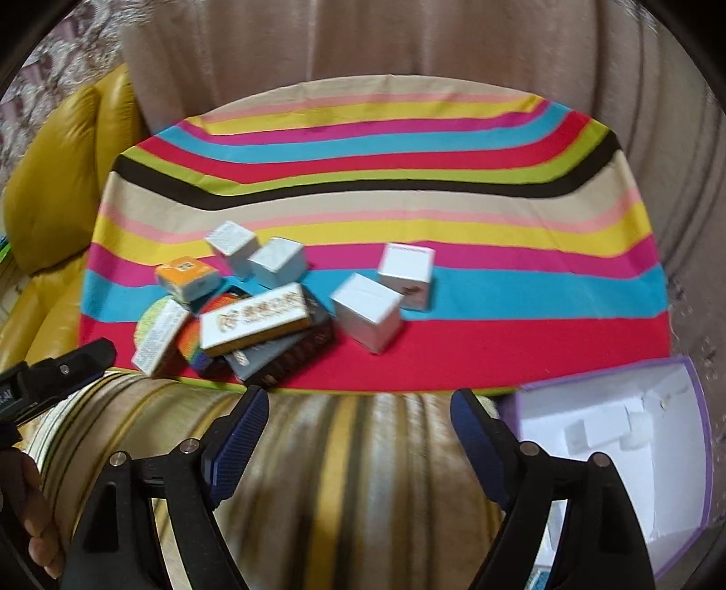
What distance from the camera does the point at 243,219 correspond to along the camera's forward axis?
1.223 ft

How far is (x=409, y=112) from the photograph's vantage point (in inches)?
18.35

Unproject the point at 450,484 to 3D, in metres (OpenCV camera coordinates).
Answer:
(0.047, 0.085, 0.117)

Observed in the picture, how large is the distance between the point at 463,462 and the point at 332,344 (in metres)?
0.139

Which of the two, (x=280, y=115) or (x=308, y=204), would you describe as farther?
(x=280, y=115)

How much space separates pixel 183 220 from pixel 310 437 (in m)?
0.422

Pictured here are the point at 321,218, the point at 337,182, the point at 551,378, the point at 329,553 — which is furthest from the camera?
the point at 337,182

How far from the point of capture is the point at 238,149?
1.583 ft

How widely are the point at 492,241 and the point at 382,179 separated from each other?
8.18 inches

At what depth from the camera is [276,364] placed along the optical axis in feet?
0.629

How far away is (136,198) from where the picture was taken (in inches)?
12.99

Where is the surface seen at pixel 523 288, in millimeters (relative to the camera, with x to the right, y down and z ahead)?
(167, -26, 246)

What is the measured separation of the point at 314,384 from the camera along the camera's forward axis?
8.24 inches

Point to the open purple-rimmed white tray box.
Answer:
(658, 408)

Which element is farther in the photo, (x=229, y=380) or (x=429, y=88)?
(x=429, y=88)

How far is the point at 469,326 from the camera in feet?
0.746

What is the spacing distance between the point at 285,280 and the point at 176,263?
0.144 meters

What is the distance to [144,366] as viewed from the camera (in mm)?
188

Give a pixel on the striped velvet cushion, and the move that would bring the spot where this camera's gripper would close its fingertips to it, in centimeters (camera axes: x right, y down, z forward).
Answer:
(335, 458), offset (-1.2, 3.6, -0.1)
